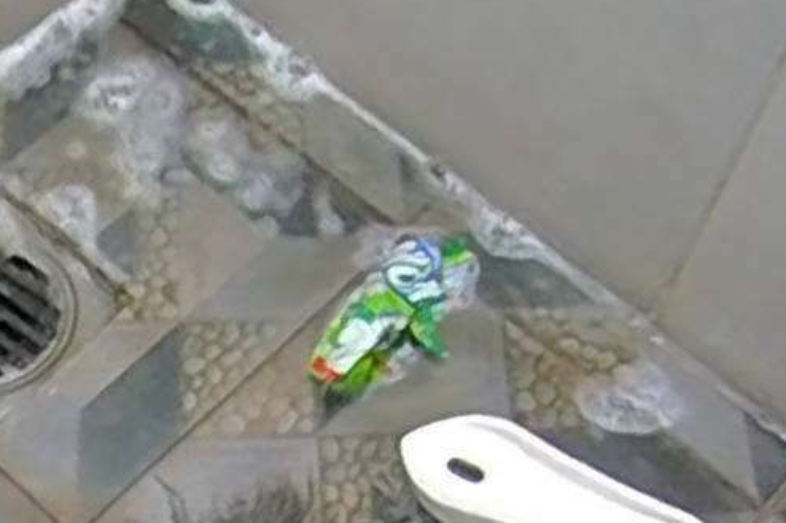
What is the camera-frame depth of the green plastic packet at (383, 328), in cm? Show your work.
Edge pixels: (468, 242), (327, 393)
True size across the view ≈ 11.2 cm
Apparent size = √((468 − 327)² + (393 − 242)²) = 207 px
Focal length ≈ 1260 px
Depth = focal length × true size ÷ apparent size = 1260 × 11.2 ÷ 207 = 68.2 cm
